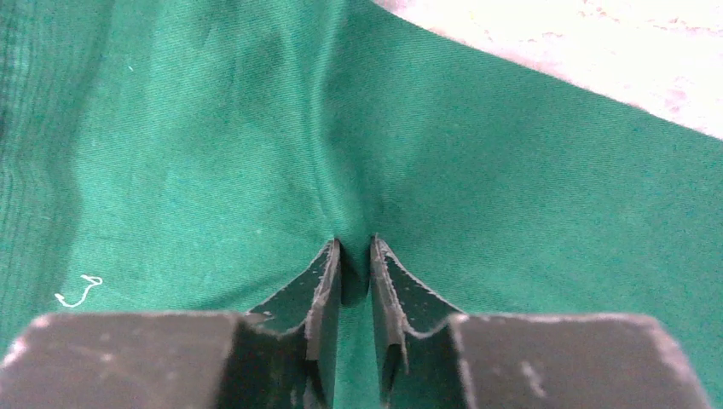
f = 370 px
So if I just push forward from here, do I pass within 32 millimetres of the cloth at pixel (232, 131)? No
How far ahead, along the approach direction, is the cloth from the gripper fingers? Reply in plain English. Roughly 31 millimetres ahead of the tips.
